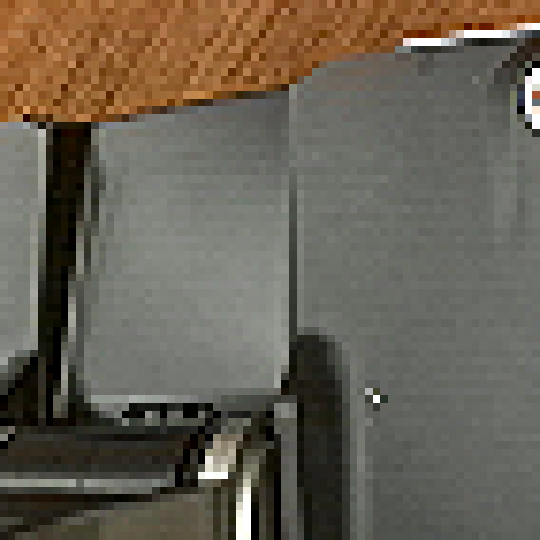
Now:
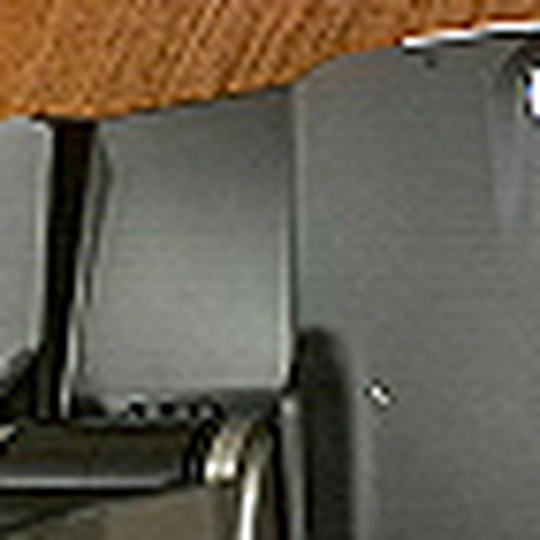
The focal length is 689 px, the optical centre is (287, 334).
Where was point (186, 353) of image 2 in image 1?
[182, 353]
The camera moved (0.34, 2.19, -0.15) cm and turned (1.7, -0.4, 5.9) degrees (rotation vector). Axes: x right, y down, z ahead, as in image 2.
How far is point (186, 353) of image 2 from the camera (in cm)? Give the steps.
Match in image 1: (182, 353)
Lens distortion: small
Without the rotation = (182, 353) rotated by (-1.7, 0.4, -5.9) degrees = (190, 384)
Disparity in y = 384 − 353 = 31 px
Pixels from centre = 384 − 334 = 50 px
Depth = (focal length × move down − pixels from centre × move ahead) ÷ disparity = (689 × 2.19 − 50 × (-0.15)) ÷ 31 = (1508.91 − (-7.5)) ÷ 31 = 1516.41 ÷ 31 = 48.9 cm
